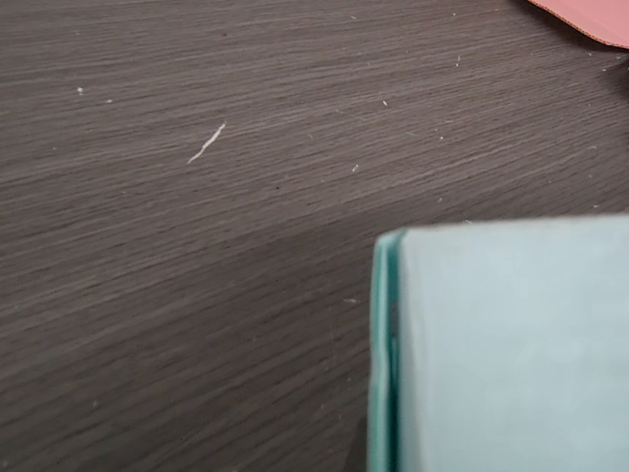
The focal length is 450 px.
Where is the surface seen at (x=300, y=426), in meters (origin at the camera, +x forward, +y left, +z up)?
(0.145, 0.003, -0.053)

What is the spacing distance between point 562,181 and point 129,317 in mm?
187

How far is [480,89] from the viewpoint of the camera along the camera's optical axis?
0.733 ft

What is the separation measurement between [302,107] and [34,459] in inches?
5.72

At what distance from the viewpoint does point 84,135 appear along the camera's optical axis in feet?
0.62

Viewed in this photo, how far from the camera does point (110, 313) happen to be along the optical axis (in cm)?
15.8

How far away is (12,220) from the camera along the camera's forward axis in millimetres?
171

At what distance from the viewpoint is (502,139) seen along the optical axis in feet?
0.68

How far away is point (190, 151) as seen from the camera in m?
0.19

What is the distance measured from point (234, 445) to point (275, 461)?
0.042 ft

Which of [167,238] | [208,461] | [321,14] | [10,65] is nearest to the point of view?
[208,461]

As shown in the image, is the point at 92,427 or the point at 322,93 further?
the point at 322,93

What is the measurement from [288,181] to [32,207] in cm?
8.7

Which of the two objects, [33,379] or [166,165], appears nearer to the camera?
[33,379]

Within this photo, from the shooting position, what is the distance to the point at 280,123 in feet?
0.66

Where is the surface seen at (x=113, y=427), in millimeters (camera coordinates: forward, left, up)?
(143, 54, -49)

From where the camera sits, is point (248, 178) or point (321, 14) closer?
point (248, 178)

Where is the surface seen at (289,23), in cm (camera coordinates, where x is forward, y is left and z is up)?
(23.4, 1.2, 10.6)

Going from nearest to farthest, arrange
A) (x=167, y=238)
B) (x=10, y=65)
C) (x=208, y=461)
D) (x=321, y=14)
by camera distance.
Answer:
1. (x=208, y=461)
2. (x=167, y=238)
3. (x=10, y=65)
4. (x=321, y=14)

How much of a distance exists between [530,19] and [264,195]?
0.21 meters

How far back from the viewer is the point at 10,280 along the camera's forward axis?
6.36 inches

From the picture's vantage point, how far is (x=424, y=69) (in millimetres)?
227

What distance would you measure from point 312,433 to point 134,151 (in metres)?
0.12
